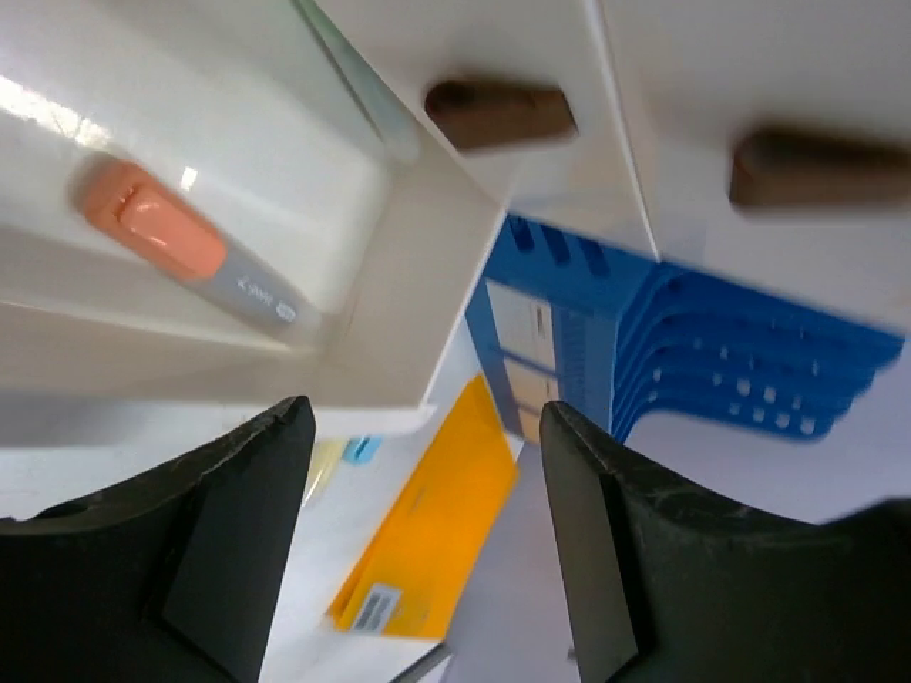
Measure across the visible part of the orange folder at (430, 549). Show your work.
Physical size: about 24.7 cm
Edges: (379, 633), (503, 432)
Apparent size = sqrt((503 - 379)^2 + (633 - 432)^2) = 236 px
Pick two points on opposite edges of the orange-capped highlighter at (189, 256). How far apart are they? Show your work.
Physical size: about 2.2 cm
Edges: (176, 278), (211, 225)
Apparent size = sqrt((211 - 176)^2 + (278 - 225)^2) = 64 px
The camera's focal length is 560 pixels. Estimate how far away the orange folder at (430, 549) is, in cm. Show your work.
Depth = focal length * physical size / apparent size = 560 * 24.7 / 236 = 58.6 cm
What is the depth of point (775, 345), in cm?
47.3
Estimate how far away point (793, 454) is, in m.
0.678
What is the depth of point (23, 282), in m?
0.177
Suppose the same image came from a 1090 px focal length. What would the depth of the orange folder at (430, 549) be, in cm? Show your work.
Depth = focal length * physical size / apparent size = 1090 * 24.7 / 236 = 114.1 cm
